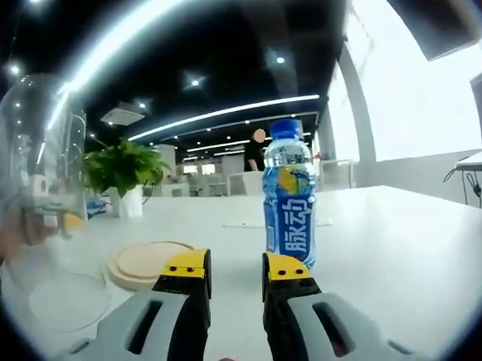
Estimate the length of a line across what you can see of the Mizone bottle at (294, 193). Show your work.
True size ≈ 6.5 cm
Endpoints: (263, 192), (316, 194)
Size in the image = √((316 − 263)² + (194 − 192)²) = 53 px
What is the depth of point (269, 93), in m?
3.70
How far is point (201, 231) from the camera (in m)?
0.43
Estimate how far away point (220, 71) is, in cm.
284.9
